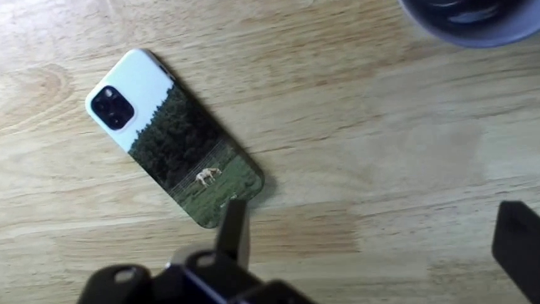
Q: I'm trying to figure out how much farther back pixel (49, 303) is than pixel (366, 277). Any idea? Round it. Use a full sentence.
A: From the viewpoint, pixel (49, 303) is farther than pixel (366, 277) by approximately 8cm.
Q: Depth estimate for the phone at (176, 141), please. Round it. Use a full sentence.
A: From the lens, the phone at (176, 141) is about 37cm away.
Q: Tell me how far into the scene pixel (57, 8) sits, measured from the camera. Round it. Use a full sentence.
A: The camera is separated from pixel (57, 8) by 36cm.
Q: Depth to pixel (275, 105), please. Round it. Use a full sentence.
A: The scene depth at pixel (275, 105) is 36cm.
